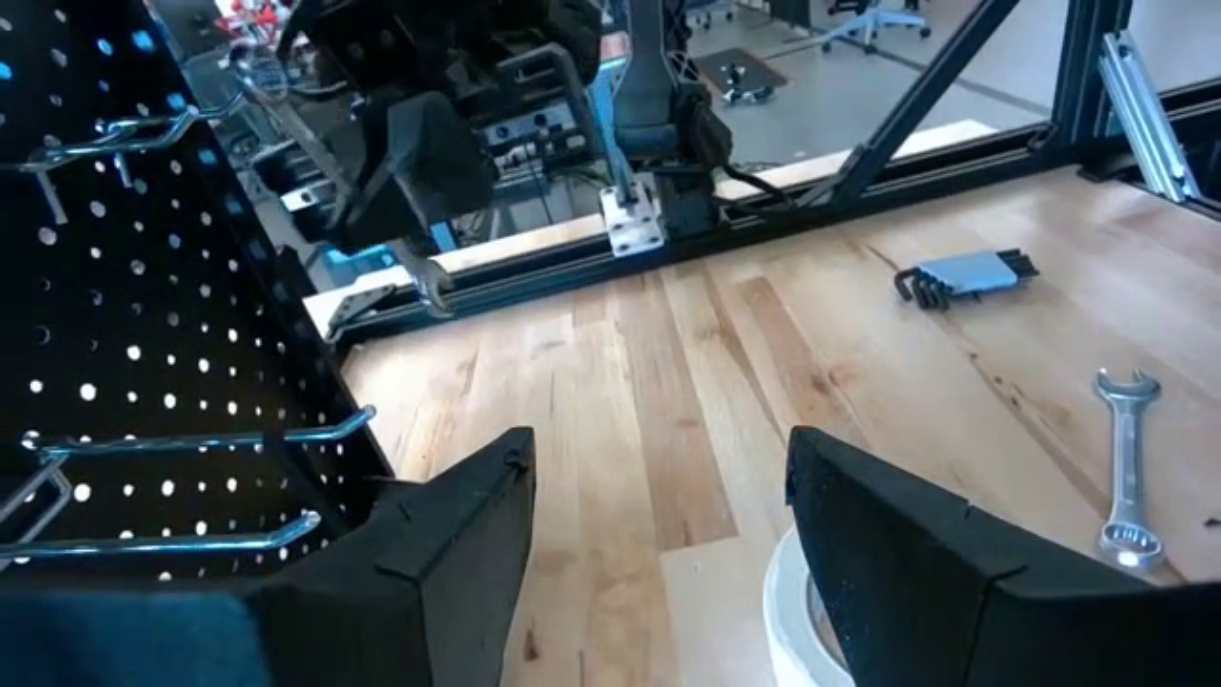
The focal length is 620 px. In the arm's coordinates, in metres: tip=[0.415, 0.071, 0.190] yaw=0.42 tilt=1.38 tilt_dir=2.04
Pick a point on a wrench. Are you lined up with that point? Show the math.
Wrench: at (1130, 542)
Where the gripper would land, going straight down: below the image
Error right in the image ≈ 0.171 m
Error up in the image ≈ 0.103 m
Image right, in the arm's axes = (cos(yaw), sin(yaw)) = (cos(0.42), sin(0.42)) = (0.913, 0.408)
Image up, in the arm's axes = (-sin(yaw), cos(yaw)) = (-0.408, 0.913)
Move = error right · image right + error up · image up = 0.171 · (0.913, 0.408) + 0.103 · (-0.408, 0.913) = (0.114, 0.164) m
New position = tip + move = (0.415, 0.071) + (0.114, 0.164) = (0.529, 0.235) m
Distance to move = √(0.114² + 0.164²) = 0.200 m
Lined up (within 0.02 m)? 0.200 ≥ 0.02, so no
